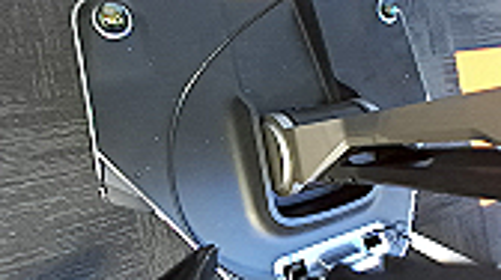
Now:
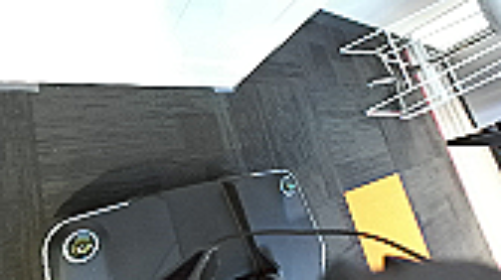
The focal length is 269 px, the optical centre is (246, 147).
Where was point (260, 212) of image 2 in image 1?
[344, 36]
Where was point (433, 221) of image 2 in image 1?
out of view
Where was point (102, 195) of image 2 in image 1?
hidden
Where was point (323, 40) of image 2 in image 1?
out of view
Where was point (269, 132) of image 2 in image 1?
out of view
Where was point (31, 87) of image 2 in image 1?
out of view
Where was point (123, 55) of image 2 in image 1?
out of view
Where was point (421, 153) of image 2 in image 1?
out of view
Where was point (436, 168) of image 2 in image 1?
out of view
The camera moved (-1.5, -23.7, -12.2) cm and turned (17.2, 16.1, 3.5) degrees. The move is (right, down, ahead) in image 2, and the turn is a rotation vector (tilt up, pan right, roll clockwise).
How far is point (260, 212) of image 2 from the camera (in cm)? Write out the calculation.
Same point in image 1: (344, 36)
Lens distortion: small
With the camera's turn undone = (344, 36) rotated by (-17.2, -16.1, -3.5) degrees = (256, 123)
Shift in y = 123 - 212 = -89 px
Pixels from centre = 123 - 147 = -24 px
Depth = (focal length * move down - pixels from centre * move ahead) / shift = (269 * (-23.7) - (-24) * (-12.2)) / (-89) = (-6375.3 - 292.8) / (-89) = -6668.1 / (-89) = 74.9 cm
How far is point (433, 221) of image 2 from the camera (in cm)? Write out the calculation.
Same point in image 1: out of view, so can't triangulate
Depth by eye: about 183.4 cm
